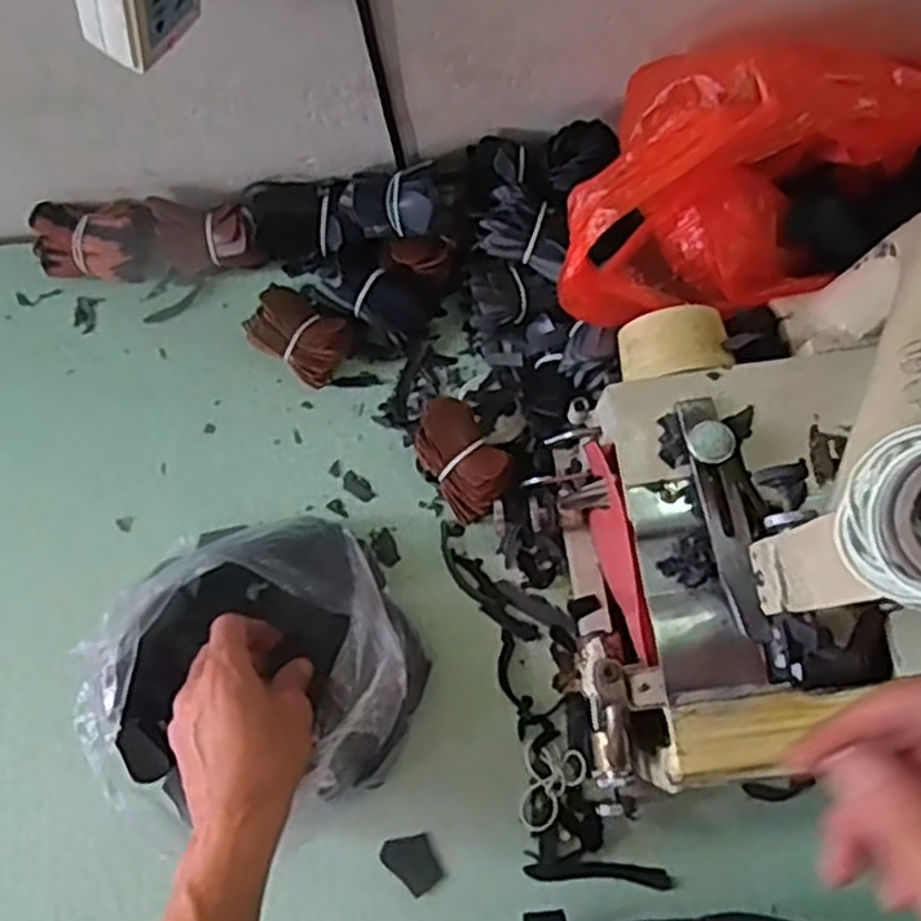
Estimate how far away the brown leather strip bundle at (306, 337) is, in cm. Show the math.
Edges: (261, 294), (349, 357)
Actual size ≈ 7.9 cm
Size in the image = √((349 − 261)² + (357 − 294)²) = 108 px
Focal length ≈ 850 px
Distance from the camera = focal length × actual size ÷ size in the image = 850 × 7.9 ÷ 108 = 62.2 cm
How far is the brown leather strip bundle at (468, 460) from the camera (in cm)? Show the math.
Edges: (425, 404), (495, 503)
Actual size ≈ 8.3 cm
Size in the image = √((495 − 425)² + (503 − 404)²) = 121 px
Distance from the camera = focal length × actual size ÷ size in the image = 850 × 8.3 ÷ 121 = 58.3 cm
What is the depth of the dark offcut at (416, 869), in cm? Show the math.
Edges: (391, 838), (419, 898)
Actual size ≈ 4.2 cm
Size in the image = √((419 − 391)² + (898 − 838)²) = 66 px
Distance from the camera = focal length × actual size ÷ size in the image = 850 × 4.2 ÷ 66 = 54.1 cm
